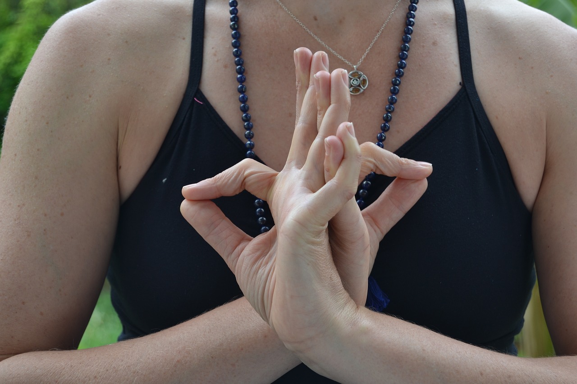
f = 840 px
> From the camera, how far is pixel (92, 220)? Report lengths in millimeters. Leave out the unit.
595
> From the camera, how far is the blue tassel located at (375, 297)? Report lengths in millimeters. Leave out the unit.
592
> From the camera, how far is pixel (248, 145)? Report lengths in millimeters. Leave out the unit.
612
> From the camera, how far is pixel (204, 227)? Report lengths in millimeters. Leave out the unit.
546
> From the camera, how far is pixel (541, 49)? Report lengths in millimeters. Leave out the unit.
629
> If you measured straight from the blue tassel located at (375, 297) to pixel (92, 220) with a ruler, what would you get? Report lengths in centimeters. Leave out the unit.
20.9
